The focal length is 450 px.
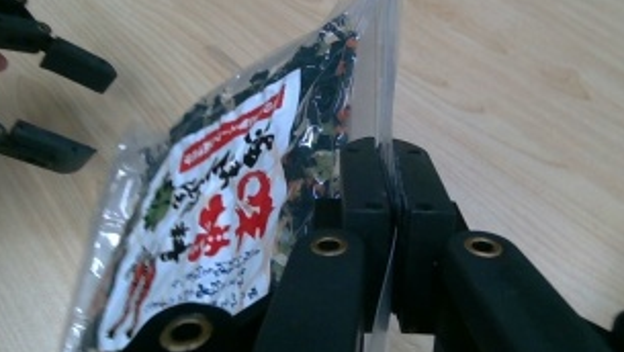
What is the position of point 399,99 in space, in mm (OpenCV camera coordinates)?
(62, -54, 309)

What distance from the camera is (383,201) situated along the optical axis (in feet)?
0.28

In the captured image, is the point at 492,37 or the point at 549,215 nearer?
the point at 549,215

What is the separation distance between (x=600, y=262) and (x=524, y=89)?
129 millimetres

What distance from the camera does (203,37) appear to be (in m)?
0.35

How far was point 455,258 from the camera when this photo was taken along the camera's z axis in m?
0.07

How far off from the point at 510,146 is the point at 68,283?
0.921 ft

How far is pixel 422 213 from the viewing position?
3.10 inches

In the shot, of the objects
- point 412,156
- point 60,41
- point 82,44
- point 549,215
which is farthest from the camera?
point 82,44

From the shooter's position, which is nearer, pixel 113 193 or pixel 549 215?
pixel 549 215

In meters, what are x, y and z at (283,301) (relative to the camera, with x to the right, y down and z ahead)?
(-0.004, 0.017, 0.062)

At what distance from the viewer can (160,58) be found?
0.35 m

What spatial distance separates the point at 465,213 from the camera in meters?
0.26

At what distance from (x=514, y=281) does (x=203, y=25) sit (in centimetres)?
34.9

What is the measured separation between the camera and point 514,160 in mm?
277

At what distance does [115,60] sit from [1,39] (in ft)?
0.32

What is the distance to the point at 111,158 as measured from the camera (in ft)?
1.00
